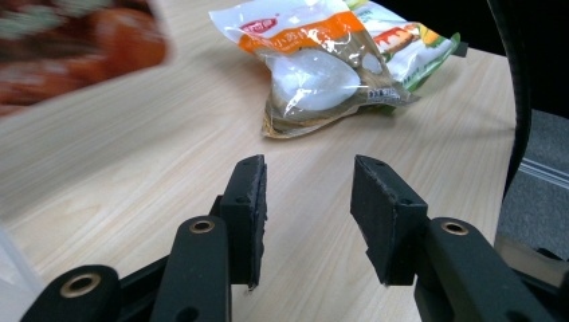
Q: Please tell me the depth of the spot at (47, 275) as seen from the camera. Give it in centimeters.
A: 17.1 centimetres
Q: How far off is the spot at (302, 105) from whoever took this picture, in centimeters?
A: 25.6 centimetres
Q: How far from the spot at (302, 105) is the spot at (458, 93), in centimeters?
A: 19.2 centimetres
Q: Roughly how much farther back than the spot at (120, 134) is the spot at (458, 93), in centimeters?
A: 6.3 centimetres
Q: When you look at this picture and think about how far things are from the camera, which would you say is nearer, the spot at (396, 97) or the spot at (210, 75)?
A: The spot at (396, 97)
